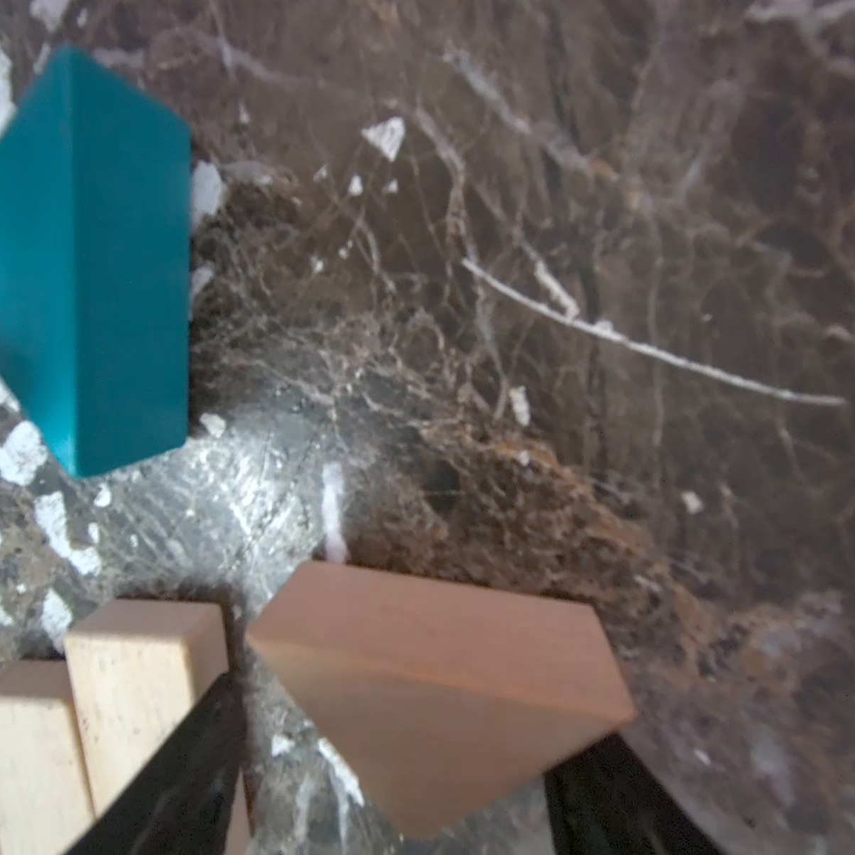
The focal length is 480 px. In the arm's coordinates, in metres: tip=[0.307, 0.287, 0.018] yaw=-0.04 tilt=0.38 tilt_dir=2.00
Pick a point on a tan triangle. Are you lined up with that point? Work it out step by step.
Tan triangle: at (434, 650)
Where the gripper would land: (390, 702)
Error right in the image: about 0.010 m
Error up in the image: about 0.021 m
Image right, in the arm's axes = (cos(yaw), sin(yaw)) = (cos(-0.04), sin(-0.04)) = (0.999, -0.040)
Image up, in the arm's axes = (-sin(yaw), cos(yaw)) = (0.040, 0.999)
Move = error right * image right + error up * image up = 0.010 * (0.999, -0.040) + 0.021 * (0.040, 0.999) = (0.011, 0.021) m
Target = tip + move = (0.307, 0.287) + (0.011, 0.021) = (0.318, 0.308) m
Distance to move = sqrt(0.011^2 + 0.021^2) = 0.024 m
Lined up (within 0.02 m)? 0.024 >= 0.02, so no
